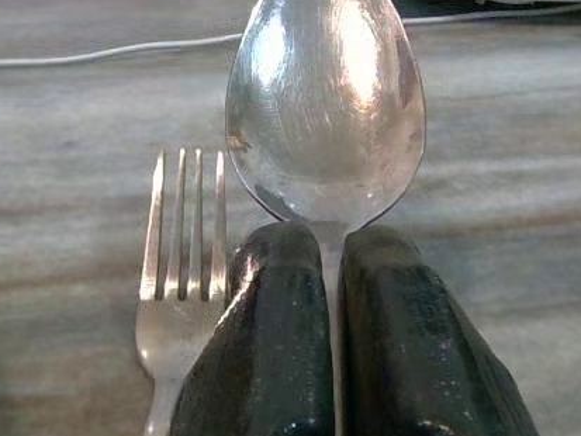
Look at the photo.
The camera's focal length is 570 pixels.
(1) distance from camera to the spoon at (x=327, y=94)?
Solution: 5 inches
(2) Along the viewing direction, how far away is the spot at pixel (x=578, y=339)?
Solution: 6 inches
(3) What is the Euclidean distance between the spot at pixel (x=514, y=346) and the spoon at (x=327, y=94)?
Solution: 3 inches
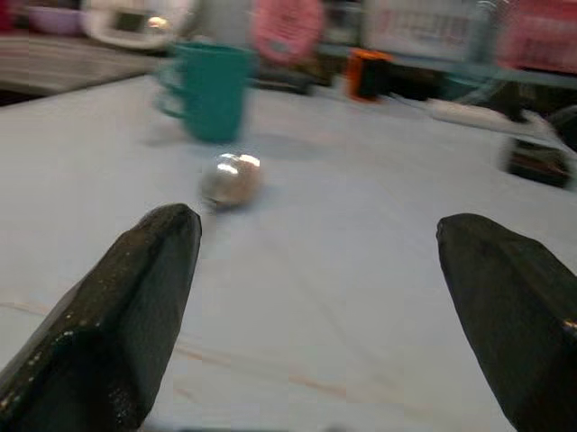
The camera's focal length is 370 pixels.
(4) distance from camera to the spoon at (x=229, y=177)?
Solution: 11 inches
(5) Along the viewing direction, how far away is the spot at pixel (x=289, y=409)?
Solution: 6 inches
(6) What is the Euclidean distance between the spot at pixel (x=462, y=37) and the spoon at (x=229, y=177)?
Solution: 26 inches
